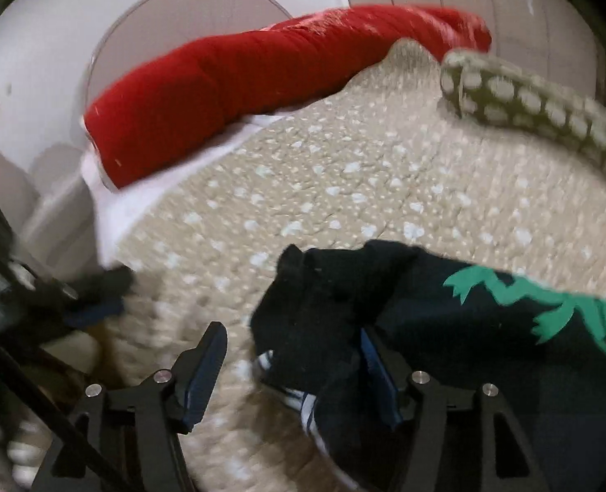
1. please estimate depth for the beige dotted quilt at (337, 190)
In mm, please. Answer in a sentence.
I'd estimate 218 millimetres.
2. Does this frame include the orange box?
nope
